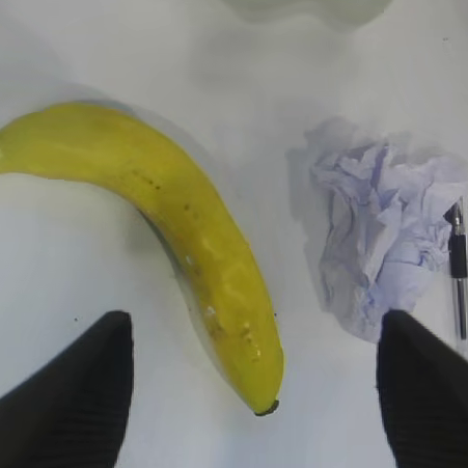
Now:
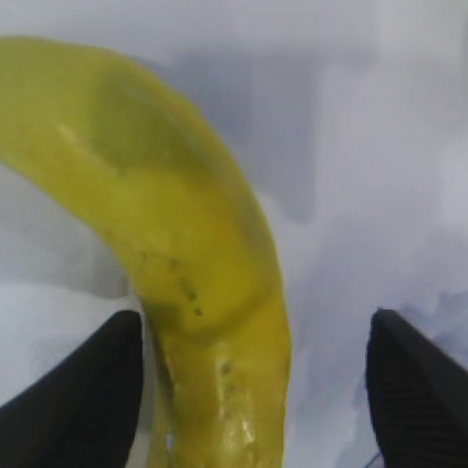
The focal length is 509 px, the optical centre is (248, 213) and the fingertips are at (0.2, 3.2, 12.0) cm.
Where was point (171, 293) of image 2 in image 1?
[141, 186]
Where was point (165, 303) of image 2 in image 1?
[142, 192]
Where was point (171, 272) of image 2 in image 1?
[136, 176]
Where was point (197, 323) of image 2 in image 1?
[161, 193]
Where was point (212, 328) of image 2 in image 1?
[168, 191]
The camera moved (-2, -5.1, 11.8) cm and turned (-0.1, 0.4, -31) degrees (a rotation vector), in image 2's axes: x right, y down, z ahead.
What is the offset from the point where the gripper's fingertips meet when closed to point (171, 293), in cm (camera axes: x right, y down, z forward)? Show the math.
In image 1: (141, 186)
Lens distortion: small
Corrected for the turn = (141, 186) rotated by (0.1, -0.4, 31) degrees = (167, 133)
Disparity in y = 133 - 293 = -160 px
Pixels from centre = 133 - 213 = -80 px
Depth = (focal length * move down - pixels from centre * move ahead) / disparity = (509 * (-5.1) - (-80) * 11.8) / (-160) = (-2595.9 - (-944)) / (-160) = -1651.9 / (-160) = 10.3 cm
Right of the camera = (x - centre x) * depth / focal length = (171 - 248) * 10.3 / 509 = -1.6 cm
Down from the camera = (y - centre y) * depth / focal length = (293 - 213) * 10.3 / 509 = 1.6 cm
Offset = (right, down, depth) - fingertips = (-1.6, 1.6, 10.3) - (0.2, 3.2, 12.0) = (-1.8, -1.6, -1.7) cm
Between the fingers? no
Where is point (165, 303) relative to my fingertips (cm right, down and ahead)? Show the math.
In image 1: (142, 192)
Lens distortion: small
Corrected for the turn = (142, 192) rotated by (0.1, -0.4, 31) degrees = (165, 139)
Disparity in y = 139 - 303 = -164 px
Pixels from centre = 139 - 213 = -74 px
Depth = (focal length * move down - pixels from centre * move ahead) / disparity = (509 * (-5.1) - (-74) * 11.8) / (-164) = (-2595.9 - (-873.2)) / (-164) = -1722.7 / (-164) = 10.5 cm
Right of the camera = (x - centre x) * depth / focal length = (165 - 248) * 10.5 / 509 = -1.7 cm
Down from the camera = (y - centre y) * depth / focal length = (303 - 213) * 10.5 / 509 = 1.9 cm
Offset = (right, down, depth) - fingertips = (-1.7, 1.9, 10.5) - (0.2, 3.2, 12.0) = (-1.9, -1.3, -1.5) cm
Between the fingers? maybe
